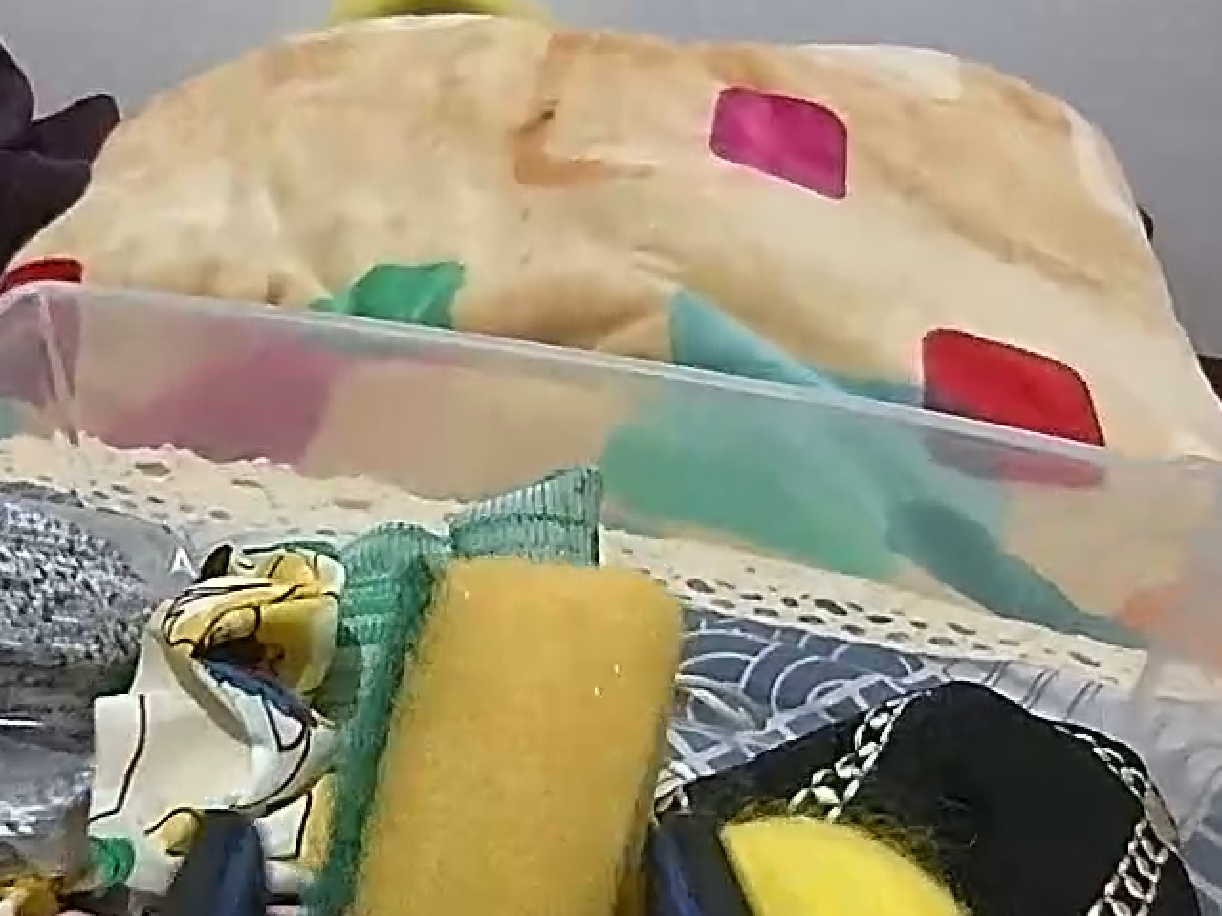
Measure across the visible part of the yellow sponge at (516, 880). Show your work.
Physical size ≈ 2.6 cm
Opposite edges: (365, 839), (627, 911)
Size in the image = √((627 − 365)² + (911 − 839)²) = 272 px
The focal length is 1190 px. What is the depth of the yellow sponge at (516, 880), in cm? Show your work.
Distance = focal length × physical size / size in the image = 1190 × 2.6 / 272 = 11.4 cm
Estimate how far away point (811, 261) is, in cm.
55.3
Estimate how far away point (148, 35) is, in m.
1.468
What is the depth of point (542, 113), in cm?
67.7
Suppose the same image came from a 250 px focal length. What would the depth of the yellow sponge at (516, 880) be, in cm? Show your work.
Distance = focal length × physical size / size in the image = 250 × 2.6 / 272 = 2.4 cm
